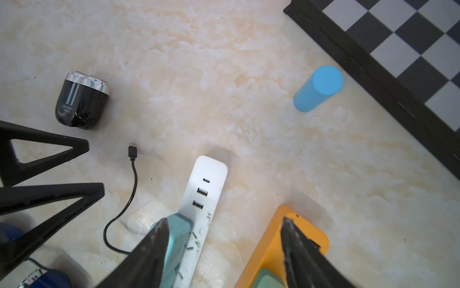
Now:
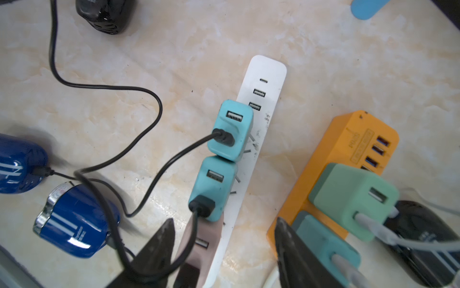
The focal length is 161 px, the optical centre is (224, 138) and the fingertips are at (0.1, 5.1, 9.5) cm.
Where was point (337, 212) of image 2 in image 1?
out of view
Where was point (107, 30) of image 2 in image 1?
[82, 128]
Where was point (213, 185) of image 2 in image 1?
out of view
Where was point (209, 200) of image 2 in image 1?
out of view
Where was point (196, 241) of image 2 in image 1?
out of view
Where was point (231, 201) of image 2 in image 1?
out of view
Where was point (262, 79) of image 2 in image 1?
[205, 179]
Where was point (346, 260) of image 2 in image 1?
out of view
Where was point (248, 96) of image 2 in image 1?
[192, 195]
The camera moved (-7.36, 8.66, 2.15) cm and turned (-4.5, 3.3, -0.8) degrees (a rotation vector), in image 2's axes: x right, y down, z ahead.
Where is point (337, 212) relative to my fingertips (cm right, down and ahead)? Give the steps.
In image 1: out of view, so can't triangulate
Estimated depth ≈ 11.2 cm
Right of the camera ≈ 7.9 cm
Down from the camera ≈ 4.8 cm
From the fingertips = (right, down, depth) - fingertips = (7.9, 4.8, 11.2) - (0.1, 5.1, 9.5) = (7.8, -0.3, 1.7) cm
Between the fingers? no
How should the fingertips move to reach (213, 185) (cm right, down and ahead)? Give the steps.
In image 1: out of view, so can't triangulate
Estimated depth ≈ 11.5 cm
Right of the camera ≈ -0.8 cm
Down from the camera ≈ 3.1 cm
From the fingertips = (right, down, depth) - fingertips = (-0.8, 3.1, 11.5) - (0.1, 5.1, 9.5) = (-0.9, -2.0, 2.0) cm
Between the fingers? no
